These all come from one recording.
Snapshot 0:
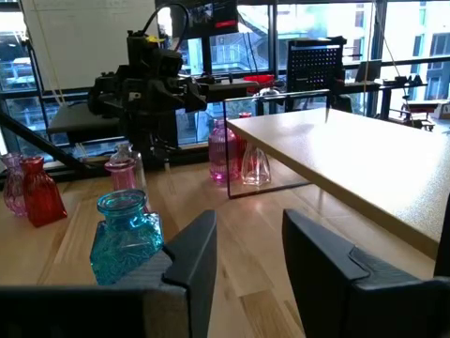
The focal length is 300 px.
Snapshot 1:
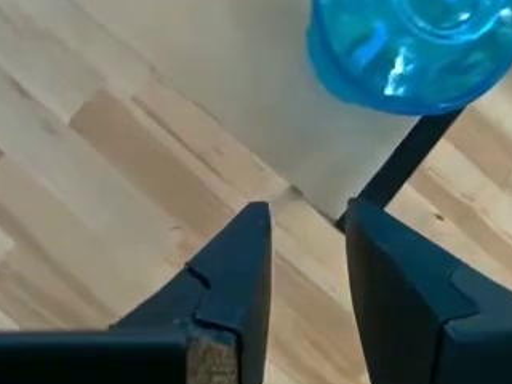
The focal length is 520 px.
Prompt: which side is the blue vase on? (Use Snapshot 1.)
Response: Right.

